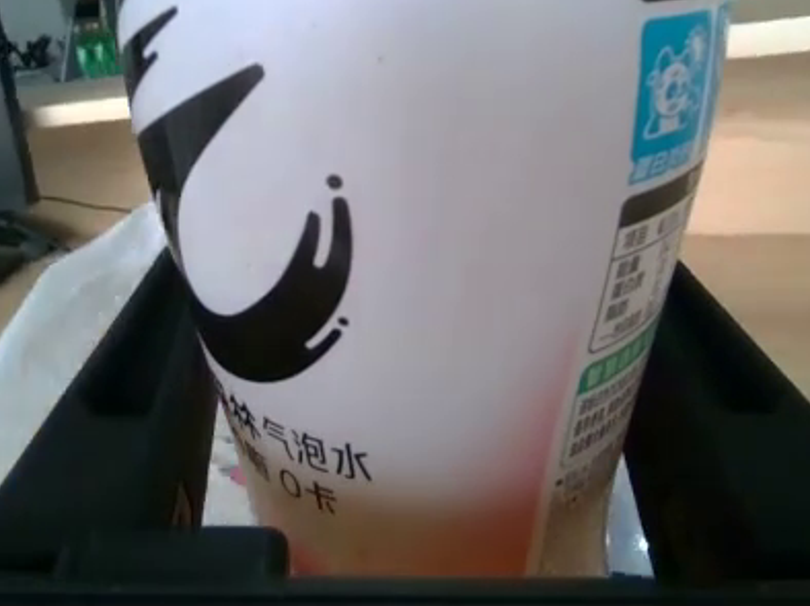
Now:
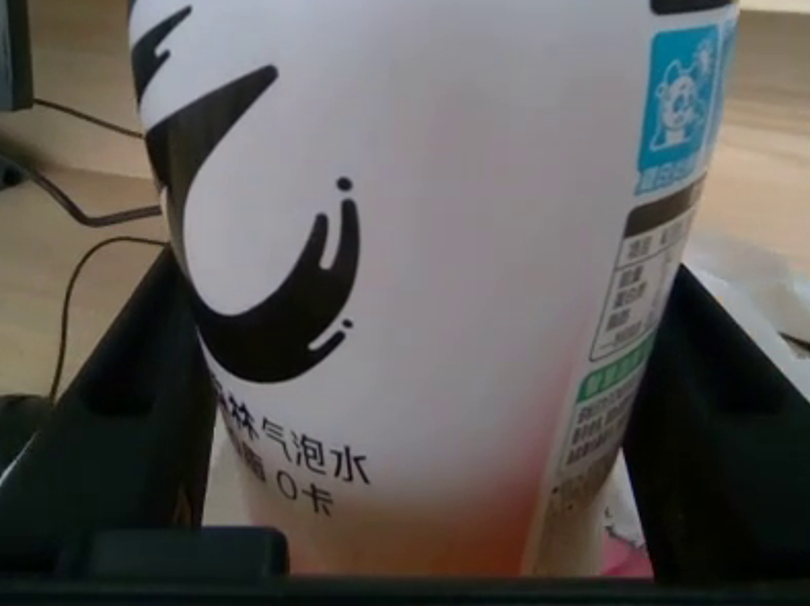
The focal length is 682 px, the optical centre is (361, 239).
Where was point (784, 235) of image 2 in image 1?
hidden
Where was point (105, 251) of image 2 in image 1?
hidden
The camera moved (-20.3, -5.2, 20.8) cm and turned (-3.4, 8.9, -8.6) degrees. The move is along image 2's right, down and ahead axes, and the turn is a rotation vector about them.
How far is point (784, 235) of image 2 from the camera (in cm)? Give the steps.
Match in image 1: hidden, so can't triangulate
Depth ≈ 37.4 cm
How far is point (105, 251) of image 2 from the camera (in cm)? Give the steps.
Match in image 1: hidden, so can't triangulate
Depth ≈ 41.1 cm
